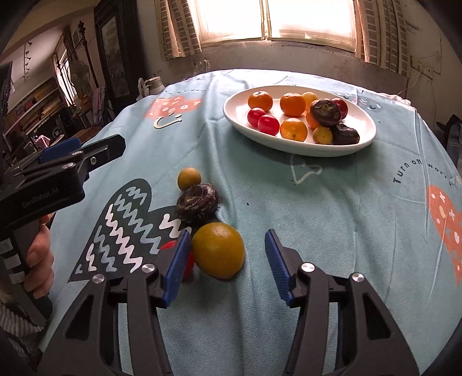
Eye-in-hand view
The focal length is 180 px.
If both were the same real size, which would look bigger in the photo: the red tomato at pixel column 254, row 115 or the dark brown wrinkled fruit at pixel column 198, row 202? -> The dark brown wrinkled fruit
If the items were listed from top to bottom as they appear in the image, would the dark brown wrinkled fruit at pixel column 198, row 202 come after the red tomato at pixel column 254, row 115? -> Yes
